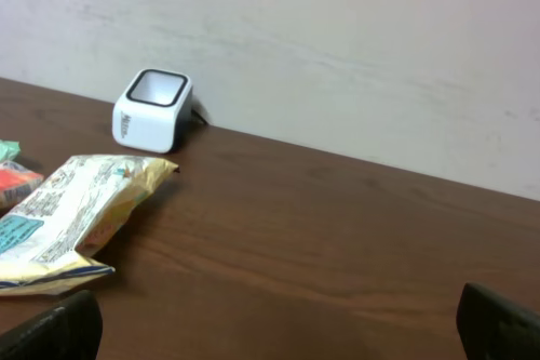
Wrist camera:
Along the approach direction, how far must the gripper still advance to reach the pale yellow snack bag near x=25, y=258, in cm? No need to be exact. approx. 13 cm
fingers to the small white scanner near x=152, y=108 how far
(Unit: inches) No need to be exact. approx. 18 in
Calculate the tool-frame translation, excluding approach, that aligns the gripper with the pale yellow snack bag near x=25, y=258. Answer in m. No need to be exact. 0.18 m to the left and 0.07 m down
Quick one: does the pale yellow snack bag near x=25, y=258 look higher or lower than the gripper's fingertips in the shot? higher
